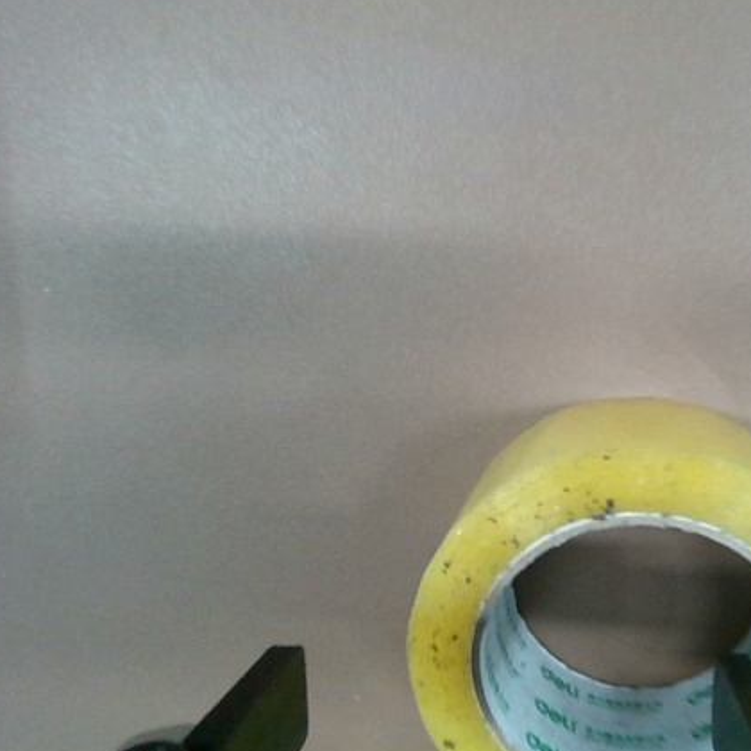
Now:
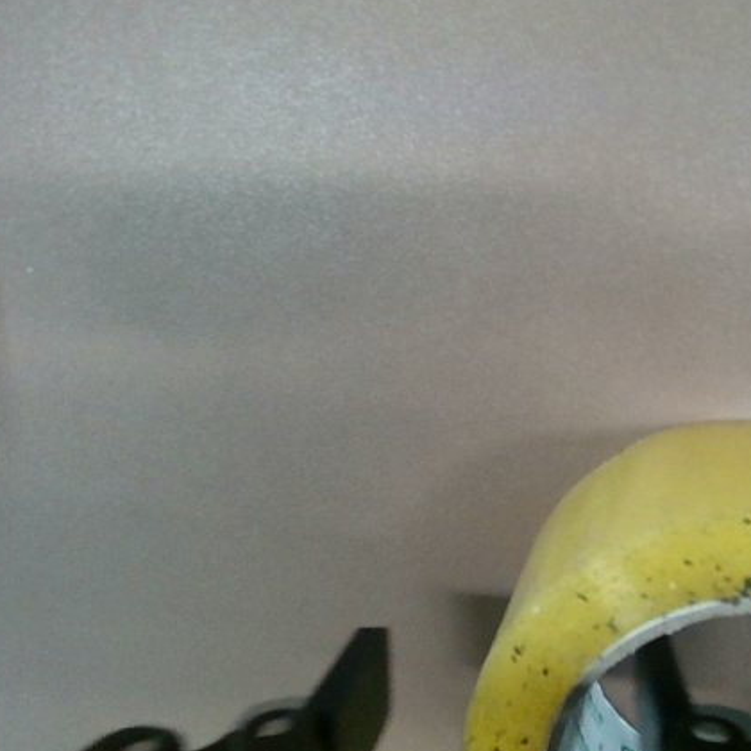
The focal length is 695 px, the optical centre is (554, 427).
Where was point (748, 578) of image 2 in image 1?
[609, 500]
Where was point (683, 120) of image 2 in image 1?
[568, 172]
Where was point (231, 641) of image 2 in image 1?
[215, 599]
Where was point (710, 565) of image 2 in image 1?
[582, 491]
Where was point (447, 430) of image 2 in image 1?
[395, 412]
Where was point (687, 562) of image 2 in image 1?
[565, 489]
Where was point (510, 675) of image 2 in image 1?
[442, 584]
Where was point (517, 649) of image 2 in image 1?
[446, 564]
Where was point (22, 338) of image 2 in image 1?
[37, 346]
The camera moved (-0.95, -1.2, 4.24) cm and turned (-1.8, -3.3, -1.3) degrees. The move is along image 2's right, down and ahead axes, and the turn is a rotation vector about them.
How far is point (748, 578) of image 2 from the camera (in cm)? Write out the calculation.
Same point in image 1: (609, 500)
Lens distortion: small
Corrected for the turn = (609, 500) rotated by (1.8, 3.3, 1.3) degrees = (648, 480)
Parallax in x = 648 - 748 = -100 px
Pixels from centre = 648 - 554 = 94 px
Depth = (focal length × move right - pixels from centre × move ahead) / parallax = (695 × (-0.95) - 94 × 4.24) / (-100) = (-660.25 - 398.56) / (-100) = -1058.81 / (-100) = 10.6 cm
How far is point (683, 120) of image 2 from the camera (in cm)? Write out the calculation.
Same point in image 1: (568, 172)
Lens distortion: small
Corrected for the turn = (568, 172) rotated by (1.8, 3.3, 1.3) degrees = (615, 147)
Parallax in x = 615 - 683 = -68 px
Pixels from centre = 615 - 554 = 61 px
Depth = (focal length × move right - pixels from centre × move ahead) / parallax = (695 × (-0.95) - 61 × 4.24) / (-68) = (-660.25 - 258.64) / (-68) = -918.89 / (-68) = 13.5 cm
